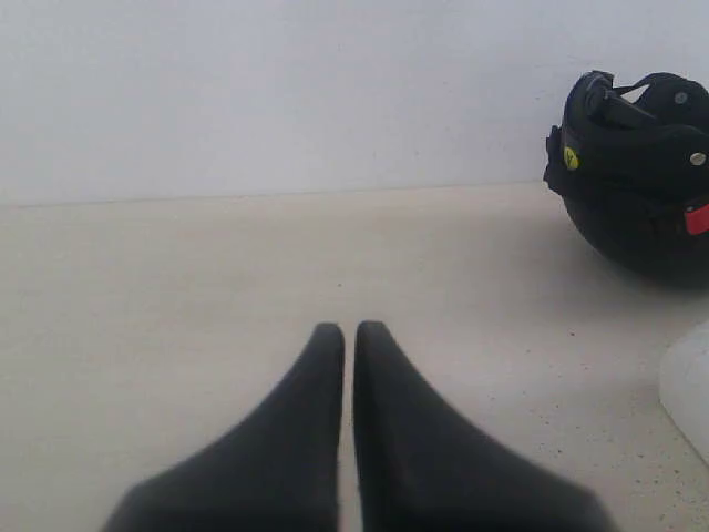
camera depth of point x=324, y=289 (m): 0.503
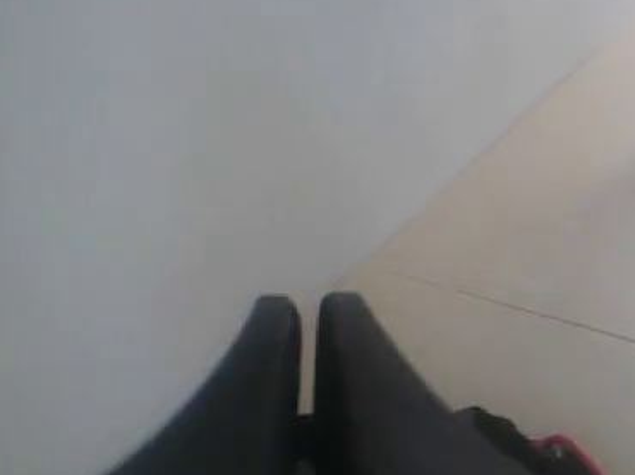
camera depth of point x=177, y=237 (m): 0.689
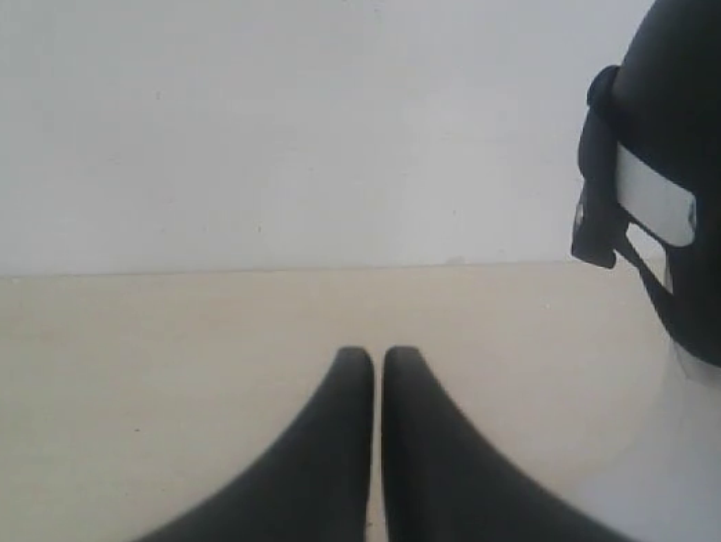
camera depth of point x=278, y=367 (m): 0.570
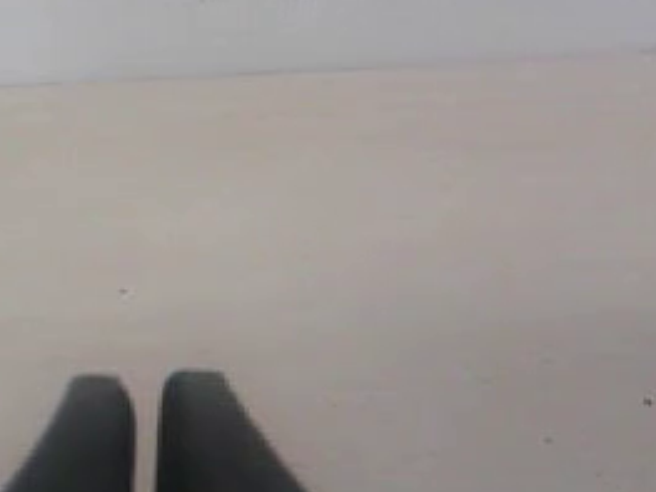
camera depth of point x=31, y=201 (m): 0.563
